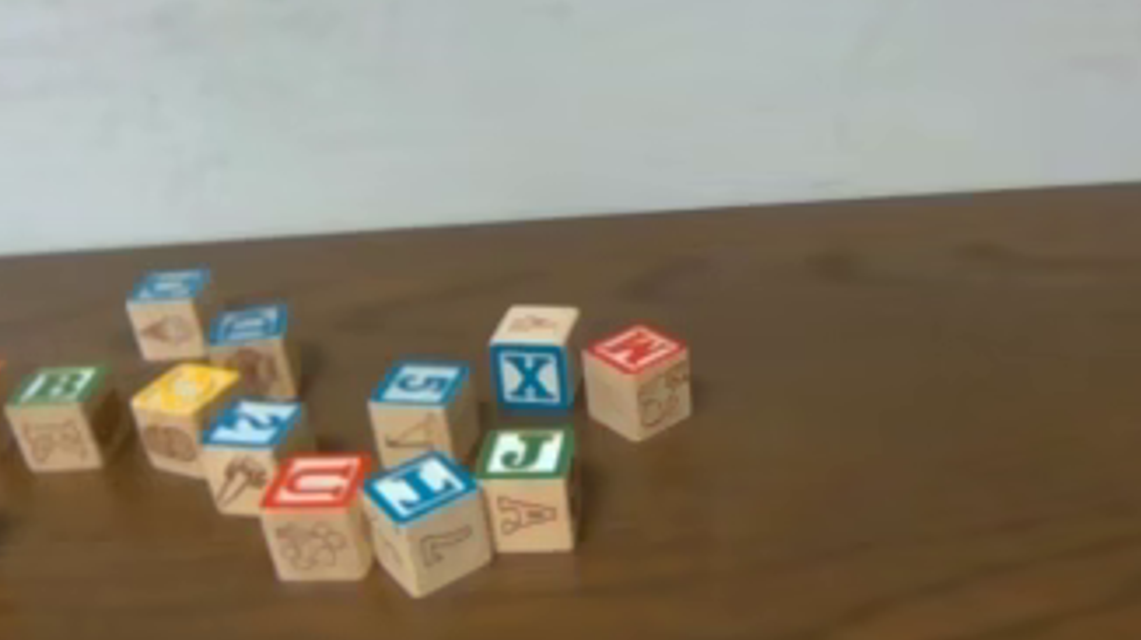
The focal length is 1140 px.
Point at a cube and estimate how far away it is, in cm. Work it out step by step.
Pixel: (316, 522)
Edge pixels: (316, 456), (316, 578)
Apparent span = 578 - 456 = 122 px
Physical span ≈ 4.0 cm
Depth = focal length * physical span / apparent span = 1140 * 4.0 / 122 = 37.4 cm
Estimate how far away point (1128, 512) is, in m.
0.38
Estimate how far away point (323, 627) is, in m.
0.36
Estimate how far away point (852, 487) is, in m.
0.40
